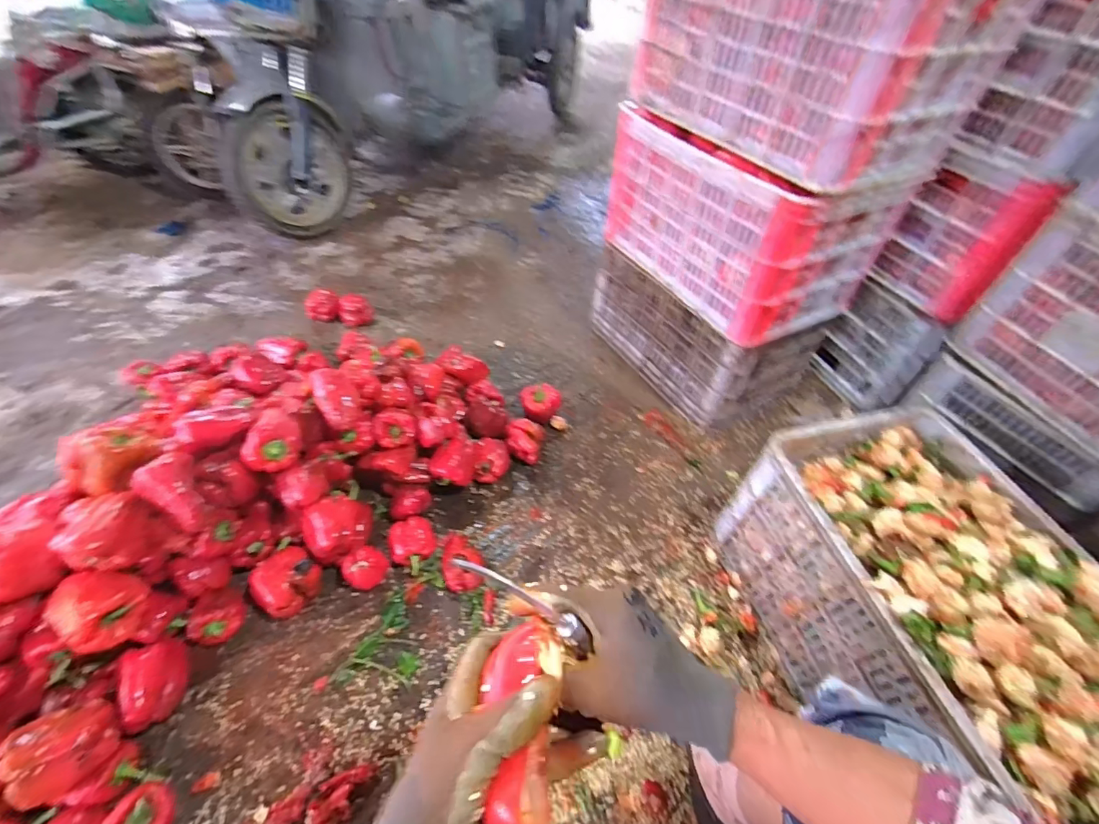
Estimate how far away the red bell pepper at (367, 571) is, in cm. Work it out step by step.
Endpoints: (339, 568), (390, 568)
Actual size ≈ 8.9 cm
Size in the image = 390 − 339 = 51 px
Focal length ≈ 480 px
Distance from the camera = focal length × actual size / size in the image = 480 × 8.9 / 51 = 83.8 cm
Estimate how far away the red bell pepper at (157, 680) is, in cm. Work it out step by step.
Endpoints: (148, 644), (148, 728)
Actual size ≈ 12.4 cm
Size in the image = 728 − 644 = 84 px
Distance from the camera = focal length × actual size / size in the image = 480 × 12.4 / 84 = 70.9 cm
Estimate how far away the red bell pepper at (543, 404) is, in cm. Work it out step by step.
Endpoints: (519, 399), (562, 399)
Actual size ≈ 10.0 cm
Size in the image = 562 − 519 = 43 px
Distance from the camera = focal length × actual size / size in the image = 480 × 10.0 / 43 = 111.6 cm
